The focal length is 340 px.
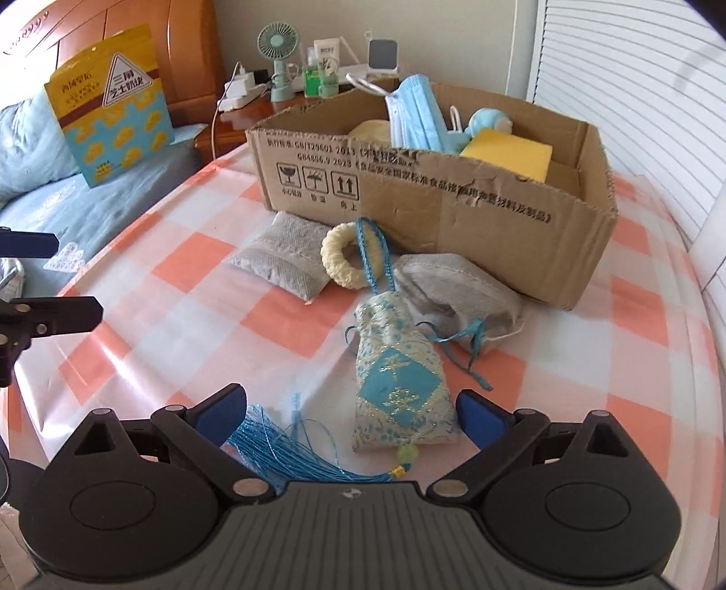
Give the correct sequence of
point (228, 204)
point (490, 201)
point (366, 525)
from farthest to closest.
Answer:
1. point (228, 204)
2. point (490, 201)
3. point (366, 525)

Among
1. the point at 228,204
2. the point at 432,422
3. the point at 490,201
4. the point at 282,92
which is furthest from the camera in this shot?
the point at 282,92

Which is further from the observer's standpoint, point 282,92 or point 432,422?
point 282,92

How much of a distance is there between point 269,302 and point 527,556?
19.2 centimetres

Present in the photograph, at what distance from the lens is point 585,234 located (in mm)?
139

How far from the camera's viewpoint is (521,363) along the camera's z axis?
16.9 cm

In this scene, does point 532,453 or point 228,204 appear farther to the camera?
point 228,204

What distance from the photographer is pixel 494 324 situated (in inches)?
6.63

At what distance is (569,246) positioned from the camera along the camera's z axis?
0.490 feet

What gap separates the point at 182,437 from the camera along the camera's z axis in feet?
0.257

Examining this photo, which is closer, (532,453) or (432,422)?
(532,453)

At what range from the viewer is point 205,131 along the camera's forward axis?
59.3 cm

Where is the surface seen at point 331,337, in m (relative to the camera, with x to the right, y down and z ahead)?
(-0.012, 0.015, 0.187)

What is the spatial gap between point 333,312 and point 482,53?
939 mm

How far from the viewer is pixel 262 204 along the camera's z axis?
11.04 inches

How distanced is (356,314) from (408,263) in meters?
0.049

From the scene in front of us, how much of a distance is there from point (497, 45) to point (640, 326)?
904mm

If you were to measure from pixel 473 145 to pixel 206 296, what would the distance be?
23.4 cm

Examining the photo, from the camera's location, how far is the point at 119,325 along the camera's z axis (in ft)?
0.662

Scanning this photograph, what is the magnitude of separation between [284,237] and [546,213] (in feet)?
0.535

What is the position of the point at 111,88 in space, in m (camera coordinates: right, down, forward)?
(-0.485, -0.444, 0.434)

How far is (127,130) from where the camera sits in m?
0.515

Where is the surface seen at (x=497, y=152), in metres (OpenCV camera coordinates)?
(0.114, -0.124, 0.228)
